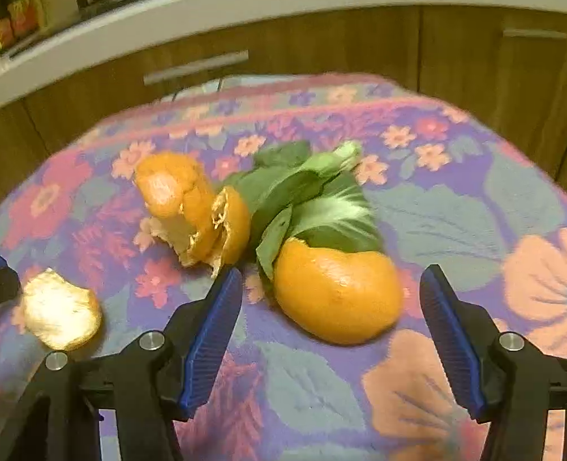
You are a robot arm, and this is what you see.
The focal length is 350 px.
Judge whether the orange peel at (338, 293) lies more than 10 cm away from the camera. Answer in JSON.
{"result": true}

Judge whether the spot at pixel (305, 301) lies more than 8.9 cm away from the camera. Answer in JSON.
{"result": true}

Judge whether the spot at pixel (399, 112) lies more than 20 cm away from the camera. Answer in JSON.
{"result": true}

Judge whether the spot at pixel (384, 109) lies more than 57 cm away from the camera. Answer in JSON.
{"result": false}

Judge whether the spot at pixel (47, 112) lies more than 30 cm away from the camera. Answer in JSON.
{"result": true}

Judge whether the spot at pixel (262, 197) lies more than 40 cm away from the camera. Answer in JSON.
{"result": false}

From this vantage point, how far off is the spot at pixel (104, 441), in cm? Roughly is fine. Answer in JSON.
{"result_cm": 15}

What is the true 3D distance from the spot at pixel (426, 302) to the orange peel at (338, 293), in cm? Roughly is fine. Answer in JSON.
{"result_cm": 5}

